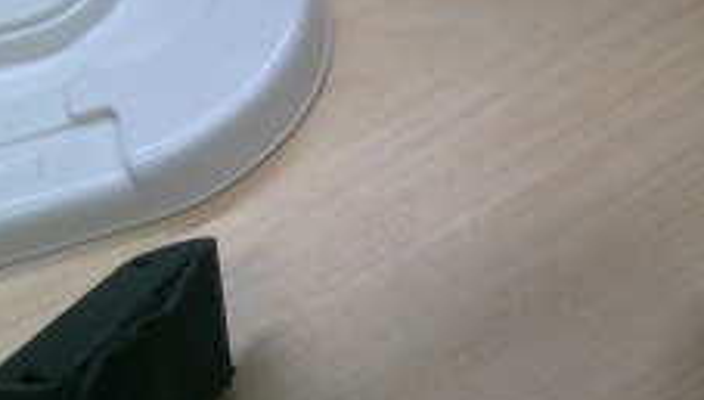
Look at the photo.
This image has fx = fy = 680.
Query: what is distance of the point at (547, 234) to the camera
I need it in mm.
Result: around 110 mm
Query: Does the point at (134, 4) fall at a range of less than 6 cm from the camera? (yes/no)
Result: no
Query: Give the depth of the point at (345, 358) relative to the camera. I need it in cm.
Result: around 10.4 cm
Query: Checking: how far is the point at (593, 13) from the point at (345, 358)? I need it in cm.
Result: around 8.6 cm
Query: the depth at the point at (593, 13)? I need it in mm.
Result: around 134 mm
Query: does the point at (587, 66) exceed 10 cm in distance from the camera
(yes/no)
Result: yes
